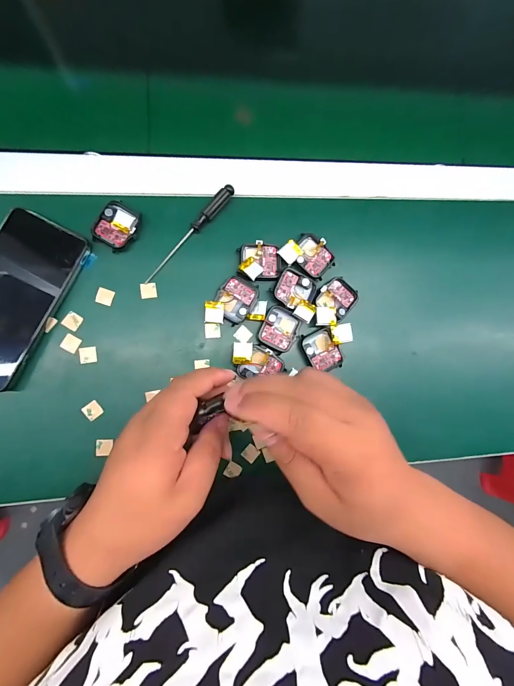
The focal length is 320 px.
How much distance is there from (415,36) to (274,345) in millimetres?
1397

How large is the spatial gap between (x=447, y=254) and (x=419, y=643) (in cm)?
48.0

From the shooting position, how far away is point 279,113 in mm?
359

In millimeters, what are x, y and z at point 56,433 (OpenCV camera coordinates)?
(-194, 87, 304)

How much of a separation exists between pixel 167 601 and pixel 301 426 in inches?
6.23

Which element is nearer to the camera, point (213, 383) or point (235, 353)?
point (213, 383)

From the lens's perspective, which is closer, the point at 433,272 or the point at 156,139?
the point at 156,139

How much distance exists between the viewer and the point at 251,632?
193 mm

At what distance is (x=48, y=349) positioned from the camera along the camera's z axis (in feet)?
1.014

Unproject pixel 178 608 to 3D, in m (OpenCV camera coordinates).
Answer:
(-0.051, 0.174, 0.207)

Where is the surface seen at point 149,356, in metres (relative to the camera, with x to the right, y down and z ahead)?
(-0.108, 0.013, 0.317)

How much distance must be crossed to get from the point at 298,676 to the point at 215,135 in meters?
0.460

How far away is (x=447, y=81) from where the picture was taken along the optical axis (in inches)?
44.17

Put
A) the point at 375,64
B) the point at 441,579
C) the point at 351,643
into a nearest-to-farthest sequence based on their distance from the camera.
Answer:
the point at 351,643, the point at 441,579, the point at 375,64

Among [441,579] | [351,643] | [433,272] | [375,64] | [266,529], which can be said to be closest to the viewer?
[351,643]

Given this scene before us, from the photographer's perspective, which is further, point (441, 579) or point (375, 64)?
point (375, 64)

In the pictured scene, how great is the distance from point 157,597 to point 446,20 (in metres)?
1.607

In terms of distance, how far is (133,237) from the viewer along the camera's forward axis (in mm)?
316

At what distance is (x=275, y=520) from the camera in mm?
274

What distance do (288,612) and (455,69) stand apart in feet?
5.104

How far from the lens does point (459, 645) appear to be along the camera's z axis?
182 mm

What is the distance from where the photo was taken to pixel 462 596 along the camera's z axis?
0.685 feet

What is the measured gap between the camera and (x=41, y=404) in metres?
0.307
